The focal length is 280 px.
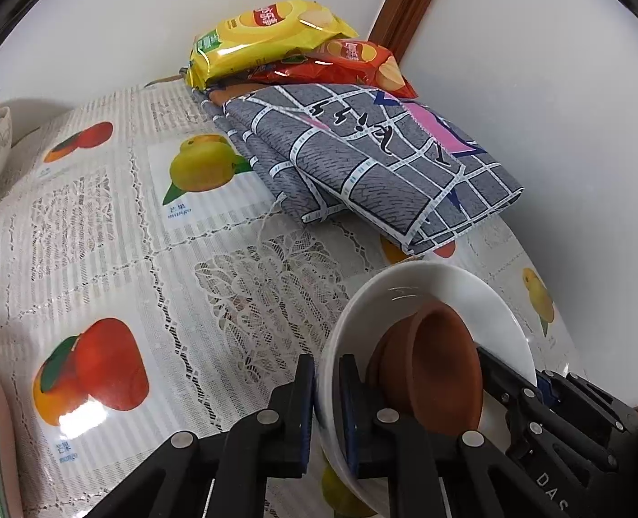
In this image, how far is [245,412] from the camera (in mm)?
119

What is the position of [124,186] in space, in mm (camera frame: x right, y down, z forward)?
(-147, -60, 169)

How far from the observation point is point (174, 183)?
0.182 m

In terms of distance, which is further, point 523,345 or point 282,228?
point 282,228

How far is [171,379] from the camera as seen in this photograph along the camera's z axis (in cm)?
11.6

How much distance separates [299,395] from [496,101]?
47.8 cm

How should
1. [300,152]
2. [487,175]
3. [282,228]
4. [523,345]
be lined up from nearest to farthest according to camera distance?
[523,345], [300,152], [282,228], [487,175]

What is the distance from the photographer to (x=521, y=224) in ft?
1.190

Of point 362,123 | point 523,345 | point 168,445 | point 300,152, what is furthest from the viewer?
point 362,123

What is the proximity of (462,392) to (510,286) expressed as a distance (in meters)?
0.157

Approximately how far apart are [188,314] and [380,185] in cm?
12.4

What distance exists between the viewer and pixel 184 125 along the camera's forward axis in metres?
0.223

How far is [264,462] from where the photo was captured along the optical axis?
0.192 feet

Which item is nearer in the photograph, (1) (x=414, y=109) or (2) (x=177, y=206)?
(2) (x=177, y=206)

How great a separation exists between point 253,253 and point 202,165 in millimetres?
92

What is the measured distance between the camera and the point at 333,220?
18.9cm

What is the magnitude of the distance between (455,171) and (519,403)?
0.212 metres

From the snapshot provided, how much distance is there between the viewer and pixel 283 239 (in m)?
0.176

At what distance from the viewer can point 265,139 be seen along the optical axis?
0.174m

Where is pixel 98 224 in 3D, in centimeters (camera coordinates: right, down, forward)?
(-15.2, -3.0, 14.7)

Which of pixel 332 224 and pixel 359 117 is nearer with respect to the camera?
pixel 332 224

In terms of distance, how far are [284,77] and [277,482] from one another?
367mm

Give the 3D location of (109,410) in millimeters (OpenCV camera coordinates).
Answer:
(-108, 72, 95)
